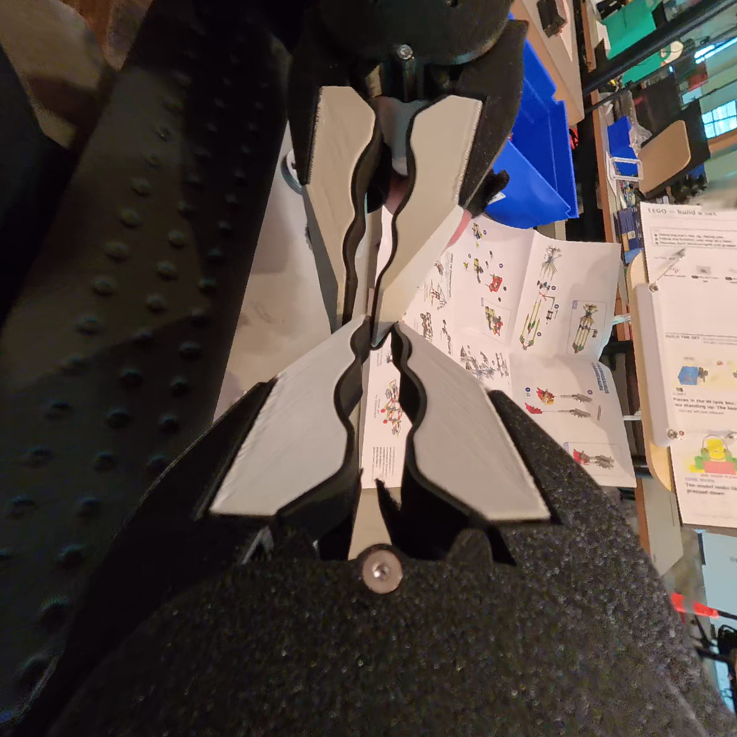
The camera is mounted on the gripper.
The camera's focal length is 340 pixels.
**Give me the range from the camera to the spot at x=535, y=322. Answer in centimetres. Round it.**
52 cm

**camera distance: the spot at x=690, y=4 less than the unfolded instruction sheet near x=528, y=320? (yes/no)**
No

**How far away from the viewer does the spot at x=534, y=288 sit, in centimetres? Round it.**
52 cm

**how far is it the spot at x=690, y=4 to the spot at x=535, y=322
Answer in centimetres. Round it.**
715 cm

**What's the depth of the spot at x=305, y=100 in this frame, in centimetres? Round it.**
13 cm

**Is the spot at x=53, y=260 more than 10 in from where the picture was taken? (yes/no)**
No

